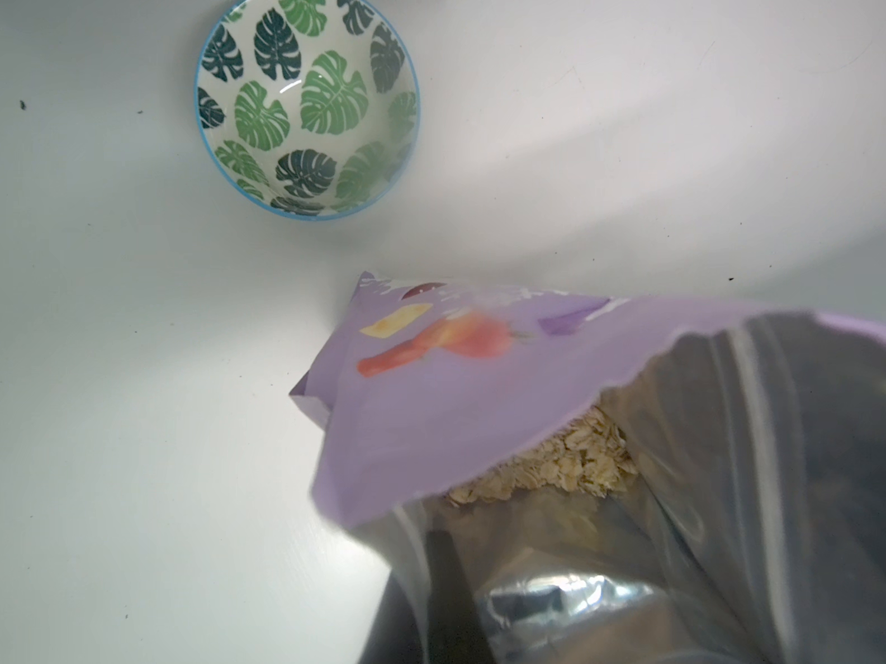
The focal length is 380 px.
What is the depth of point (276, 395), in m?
0.265
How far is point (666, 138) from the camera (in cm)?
28.7
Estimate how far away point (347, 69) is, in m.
0.243
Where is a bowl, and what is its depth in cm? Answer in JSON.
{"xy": [307, 80], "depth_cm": 24.7}
